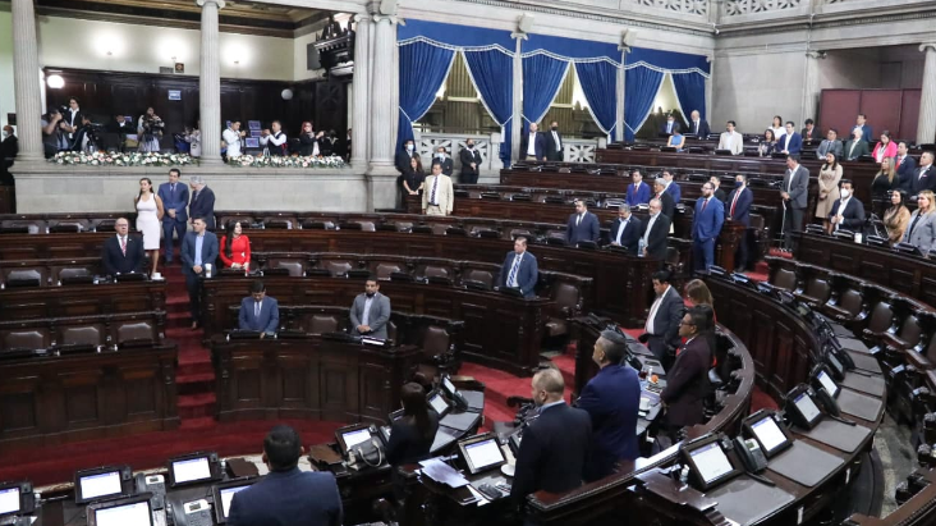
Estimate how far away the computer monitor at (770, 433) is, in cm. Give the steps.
Endpoints: (755, 413), (780, 452)
True size ≈ 23.6 cm
Size in the image = √((780 − 755)² + (452 − 413)²) = 46 px
Focal length ≈ 800 px
Depth = focal length × true size ÷ size in the image = 800 × 23.6 ÷ 46 = 410.4 cm
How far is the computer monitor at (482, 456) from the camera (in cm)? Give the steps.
Endpoints: (462, 459), (502, 447)
True size ≈ 24.0 cm
Size in the image = √((502 − 462)² + (459 − 447)²) = 42 px
Depth = focal length × true size ÷ size in the image = 800 × 24.0 ÷ 42 = 457.1 cm
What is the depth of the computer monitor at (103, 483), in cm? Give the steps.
Endpoints: (74, 488), (131, 479)
True size ≈ 32.5 cm
Size in the image = √((131 − 74)² + (488 − 479)²) = 58 px
Depth = focal length × true size ÷ size in the image = 800 × 32.5 ÷ 58 = 448.3 cm
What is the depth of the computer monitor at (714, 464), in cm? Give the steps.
Endpoints: (697, 439), (721, 484)
True size ≈ 23.0 cm
Size in the image = √((721 − 697)² + (484 − 439)²) = 51 px
Depth = focal length × true size ÷ size in the image = 800 × 23.0 ÷ 51 = 360.8 cm
